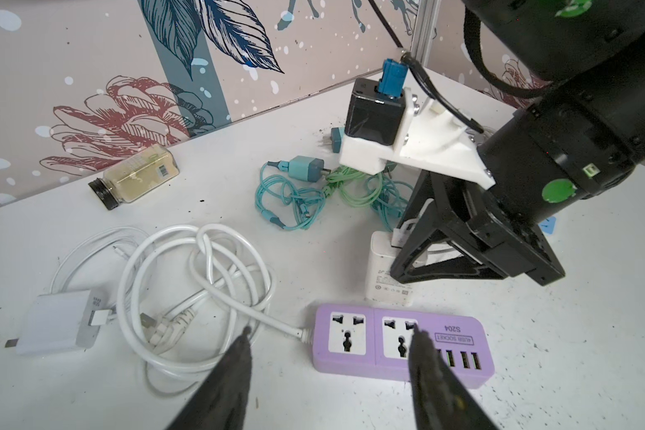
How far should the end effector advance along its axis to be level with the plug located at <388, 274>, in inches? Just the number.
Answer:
4.8
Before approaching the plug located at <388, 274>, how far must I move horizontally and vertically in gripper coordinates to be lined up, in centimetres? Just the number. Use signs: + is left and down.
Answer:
(-5.5, 8.5)
